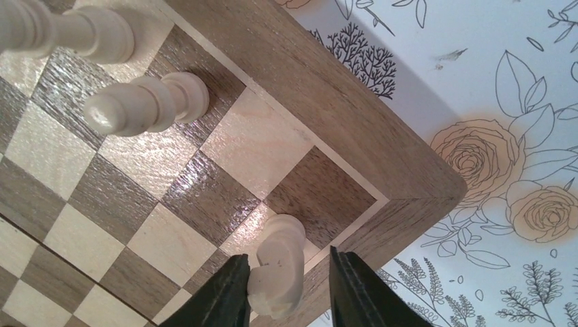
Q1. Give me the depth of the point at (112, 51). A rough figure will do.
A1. It's about 9 cm away.

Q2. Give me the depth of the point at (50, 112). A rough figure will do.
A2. It's about 11 cm away.

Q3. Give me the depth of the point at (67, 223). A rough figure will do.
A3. It's about 13 cm away.

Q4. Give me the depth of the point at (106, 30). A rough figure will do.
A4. It's about 9 cm away.

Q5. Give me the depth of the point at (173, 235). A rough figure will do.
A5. It's about 12 cm away.

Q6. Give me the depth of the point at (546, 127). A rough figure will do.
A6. It's about 11 cm away.

